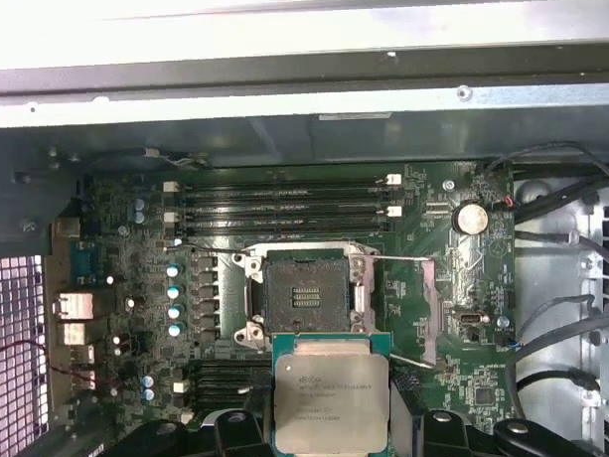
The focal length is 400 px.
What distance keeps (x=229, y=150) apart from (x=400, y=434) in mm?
185

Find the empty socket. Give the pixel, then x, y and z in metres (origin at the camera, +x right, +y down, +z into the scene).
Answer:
(307, 296), at (0.002, 0.048, 0.275)

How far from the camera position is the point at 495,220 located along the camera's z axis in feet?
0.890

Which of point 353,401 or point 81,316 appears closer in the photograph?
point 353,401

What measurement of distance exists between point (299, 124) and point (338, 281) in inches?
5.05

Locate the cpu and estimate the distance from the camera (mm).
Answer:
[331, 400], 149 mm

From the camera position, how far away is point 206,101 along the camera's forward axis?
12.8 cm

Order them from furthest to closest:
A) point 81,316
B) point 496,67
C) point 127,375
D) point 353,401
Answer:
point 127,375 → point 81,316 → point 353,401 → point 496,67

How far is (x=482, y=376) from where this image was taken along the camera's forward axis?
271 millimetres

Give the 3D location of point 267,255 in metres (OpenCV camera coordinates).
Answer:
(-0.026, 0.019, 0.278)

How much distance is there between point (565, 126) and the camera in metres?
0.190

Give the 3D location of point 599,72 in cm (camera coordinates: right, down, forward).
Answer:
(9.2, -4.9, 12.1)

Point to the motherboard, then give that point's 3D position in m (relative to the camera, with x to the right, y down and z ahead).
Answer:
(131, 281), at (-0.125, 0.039, 0.284)

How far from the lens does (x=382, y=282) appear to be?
275mm

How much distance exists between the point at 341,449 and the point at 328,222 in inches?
6.08

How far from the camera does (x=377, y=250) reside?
274mm

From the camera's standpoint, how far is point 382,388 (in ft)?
0.488

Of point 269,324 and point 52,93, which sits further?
point 269,324

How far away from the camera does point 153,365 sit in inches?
11.16

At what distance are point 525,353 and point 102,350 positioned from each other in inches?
11.15
